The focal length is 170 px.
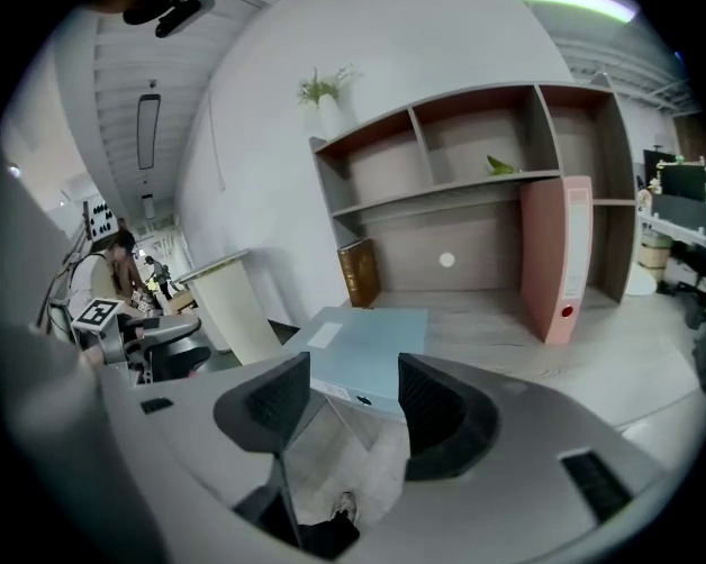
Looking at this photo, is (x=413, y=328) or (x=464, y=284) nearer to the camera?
(x=413, y=328)

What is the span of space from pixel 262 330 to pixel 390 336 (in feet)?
2.871

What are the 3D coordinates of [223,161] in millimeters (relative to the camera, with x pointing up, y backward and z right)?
(918, -946, -1012)

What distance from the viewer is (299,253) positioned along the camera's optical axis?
0.883 meters

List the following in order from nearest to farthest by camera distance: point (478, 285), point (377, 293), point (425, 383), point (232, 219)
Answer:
1. point (425, 383)
2. point (478, 285)
3. point (377, 293)
4. point (232, 219)

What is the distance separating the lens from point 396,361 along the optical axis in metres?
0.279

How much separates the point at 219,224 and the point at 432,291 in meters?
1.838

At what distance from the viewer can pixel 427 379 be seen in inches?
2.58

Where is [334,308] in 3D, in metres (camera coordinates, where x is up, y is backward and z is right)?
(-0.081, -0.516, -0.057)

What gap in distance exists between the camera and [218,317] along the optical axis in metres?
0.763

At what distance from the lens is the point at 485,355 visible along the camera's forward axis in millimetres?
275

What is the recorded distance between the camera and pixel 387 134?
1.314 feet

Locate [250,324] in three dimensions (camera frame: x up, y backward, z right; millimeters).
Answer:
(-240, -862, -576)

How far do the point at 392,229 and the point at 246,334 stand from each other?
92.2 centimetres

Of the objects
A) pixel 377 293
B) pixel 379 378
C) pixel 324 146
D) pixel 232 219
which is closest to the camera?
pixel 379 378

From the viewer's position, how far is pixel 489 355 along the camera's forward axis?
0.886 ft

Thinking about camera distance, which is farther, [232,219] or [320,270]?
[232,219]

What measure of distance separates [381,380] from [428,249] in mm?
433

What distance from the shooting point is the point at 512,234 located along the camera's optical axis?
0.368 m

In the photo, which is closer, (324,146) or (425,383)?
(425,383)

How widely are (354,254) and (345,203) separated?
0.194 metres

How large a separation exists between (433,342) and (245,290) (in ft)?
3.025

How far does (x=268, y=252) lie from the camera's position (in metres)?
1.046
